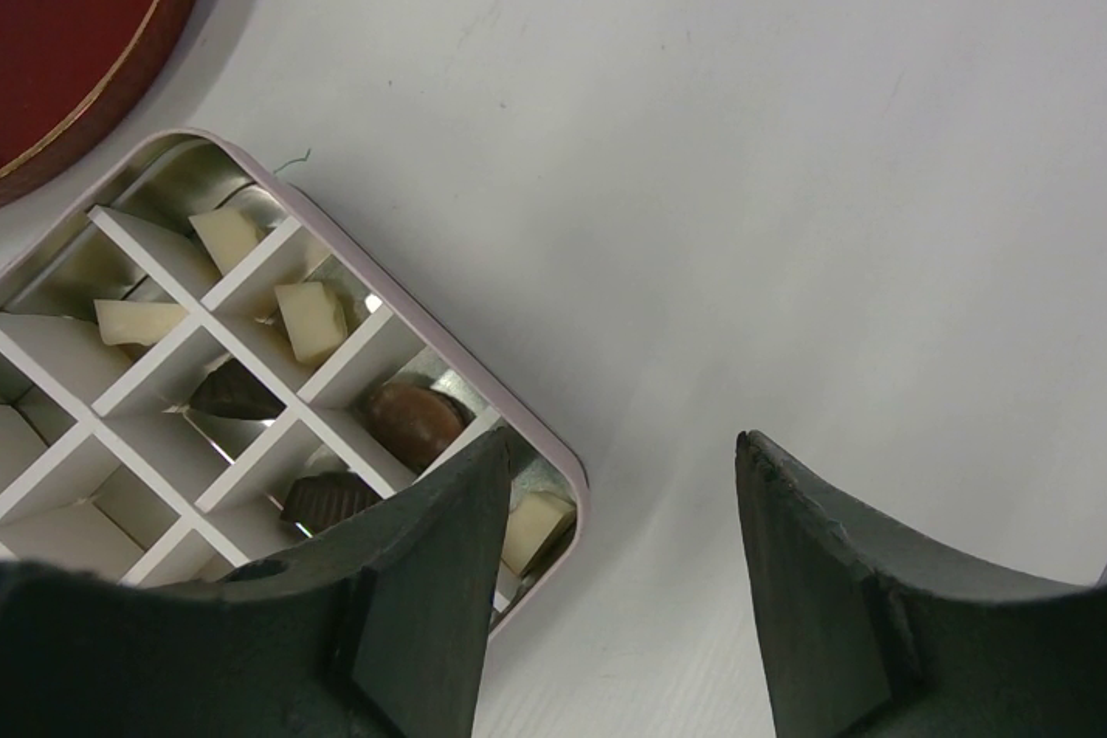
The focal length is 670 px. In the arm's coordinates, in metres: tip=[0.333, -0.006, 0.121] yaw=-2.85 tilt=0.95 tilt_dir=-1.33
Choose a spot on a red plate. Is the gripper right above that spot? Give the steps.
Red plate: at (72, 48)
Going straight down, the gripper lands at: (600, 428)
Gap right in the image ≈ -0.201 m
Gap up in the image ≈ 0.143 m
Image right, in the arm's axes = (cos(yaw), sin(yaw)) = (cos(-2.85), sin(-2.85)) = (-0.958, -0.287)
Image up, in the arm's axes = (-sin(yaw), cos(yaw)) = (0.287, -0.958)
Move = gap right × image right + gap up × image up = -0.201 × (-0.958, -0.287) + 0.143 × (0.287, -0.958) = (0.234, -0.079) m
Target = tip + move = (0.333, -0.006) + (0.234, -0.079) = (0.567, -0.085) m
Length of the move = √(0.234² + (-0.079)²) = 0.247 m
Lined up (within 0.02 m)? 0.247 ≥ 0.02, so no
